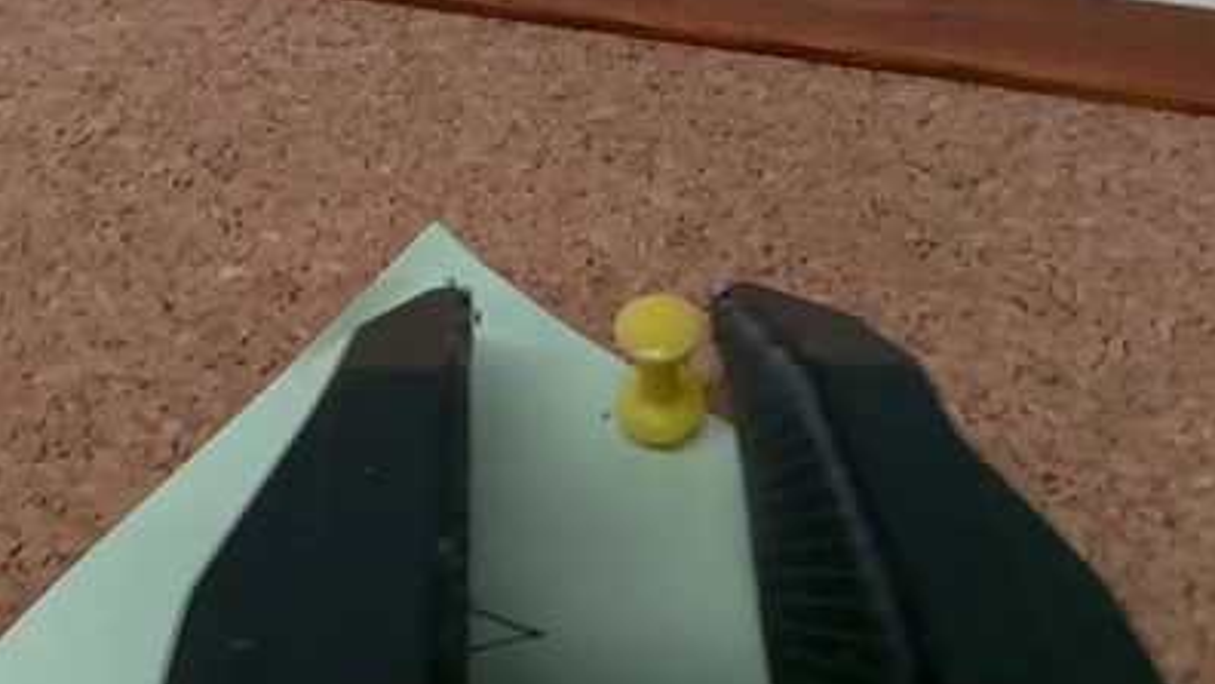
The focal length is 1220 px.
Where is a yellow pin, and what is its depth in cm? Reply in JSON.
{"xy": [664, 366], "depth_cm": 9.9}
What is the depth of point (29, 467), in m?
0.105
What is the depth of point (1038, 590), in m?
0.062
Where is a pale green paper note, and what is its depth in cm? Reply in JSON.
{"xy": [581, 633], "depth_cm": 9.2}
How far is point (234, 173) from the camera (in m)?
0.131
